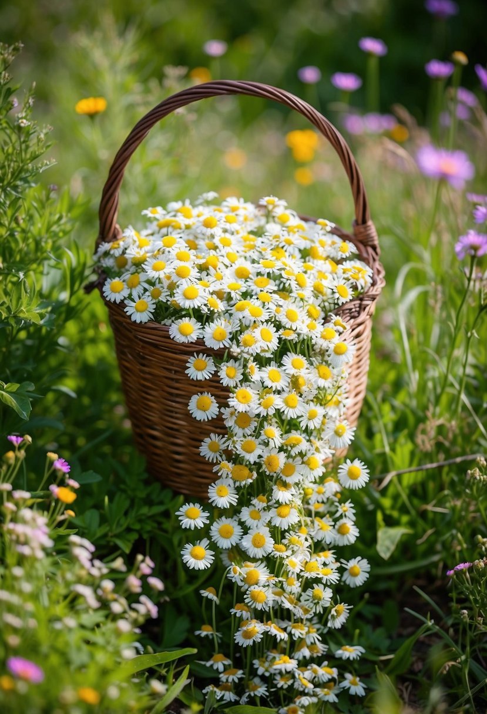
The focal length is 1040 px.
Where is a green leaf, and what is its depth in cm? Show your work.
Pixel: (154, 660)
Edges: (122, 668), (197, 650)
Span in the image = √((197 - 122)² + (668 - 650)²) = 77 px
True span ≈ 6.7 cm
Distance from the camera = focal length × true span / span in the image = 1040 × 6.7 / 77 = 90.5 cm
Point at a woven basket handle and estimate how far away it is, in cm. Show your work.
Pixel: (235, 88)
Edges: (122, 146), (355, 161)
Span in the image = √((355 - 122)² + (161 - 146)²) = 233 px
True span ≈ 22.6 cm
Distance from the camera = focal length × true span / span in the image = 1040 × 22.6 / 233 = 100.9 cm
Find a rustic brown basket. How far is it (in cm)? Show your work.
Pixel: (168, 357)
Edges: (156, 477), (294, 97)
Span in the image = √((294 - 156)² + (477 - 97)²) = 404 px
True span ≈ 38.9 cm
Distance from the camera = focal length × true span / span in the image = 1040 × 38.9 / 404 = 100.1 cm
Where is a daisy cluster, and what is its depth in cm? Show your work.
Pixel: (269, 425)
Edges: (226, 201), (301, 711)
Span in the image = √((301 - 226)² + (711 - 201)²) = 515 px
True span ≈ 47.4 cm
Distance from the camera = focal length × true span / span in the image = 1040 × 47.4 / 515 = 95.7 cm
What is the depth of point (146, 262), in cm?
97.8
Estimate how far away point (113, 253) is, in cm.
101.8
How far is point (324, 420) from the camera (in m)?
0.958
